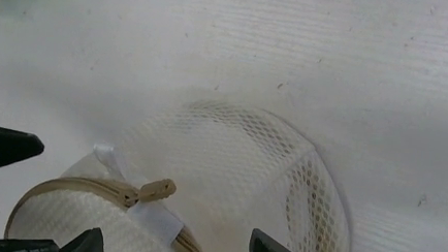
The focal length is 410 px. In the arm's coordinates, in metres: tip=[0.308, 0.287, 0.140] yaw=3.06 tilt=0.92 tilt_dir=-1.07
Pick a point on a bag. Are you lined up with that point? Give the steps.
Bag: at (214, 169)
Spot straight below the gripper: (243, 199)
Gap right in the picture ≈ -0.018 m
Gap up in the picture ≈ 0.013 m
Picture right, in the arm's axes = (cos(yaw), sin(yaw)) = (cos(3.06), sin(3.06)) = (-0.997, 0.082)
Picture up, in the arm's axes = (-sin(yaw), cos(yaw)) = (-0.082, -0.997)
Move = gap right × picture right + gap up × picture up = -0.018 × (-0.997, 0.082) + 0.013 × (-0.082, -0.997) = (0.017, -0.014) m
New position = tip + move = (0.308, 0.287) + (0.017, -0.014) = (0.325, 0.273) m
Distance to move = √(0.017² + (-0.014)²) = 0.022 m
Lined up (within 0.02 m)? 0.022 ≥ 0.02, so no
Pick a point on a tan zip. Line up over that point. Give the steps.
Tan zip: at (122, 194)
Spot straight below the gripper: (243, 199)
Gap right in the picture ≈ -0.039 m
Gap up in the picture ≈ 0.005 m
Picture right, in the arm's axes = (cos(yaw), sin(yaw)) = (cos(3.06), sin(3.06)) = (-0.997, 0.082)
Picture up, in the arm's axes = (-sin(yaw), cos(yaw)) = (-0.082, -0.997)
Move = gap right × picture right + gap up × picture up = -0.039 × (-0.997, 0.082) + 0.005 × (-0.082, -0.997) = (0.038, -0.008) m
New position = tip + move = (0.308, 0.287) + (0.038, -0.008) = (0.346, 0.279) m
Distance to move = √(0.038² + (-0.008)²) = 0.039 m
Lined up already (within 0.02 m)? 0.039 ≥ 0.02, so no
